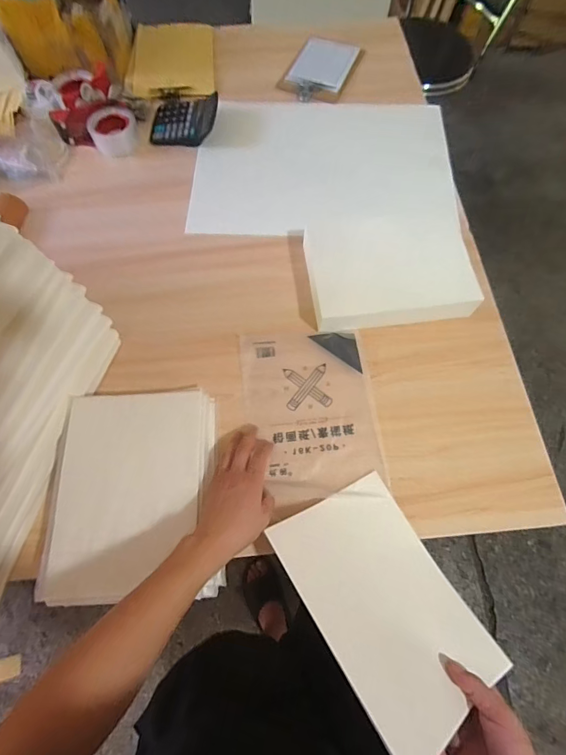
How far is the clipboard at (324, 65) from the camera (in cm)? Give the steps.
Endpoints: (334, 40), (302, 100)
Actual size ≈ 15.6 cm
Size in pixels = sqrt((334 - 302)^2 + (100 - 40)^2) = 68 px
Focal length ≈ 380 px
Distance from the camera = focal length * actual size / size in pixels = 380 * 15.6 / 68 = 87.2 cm
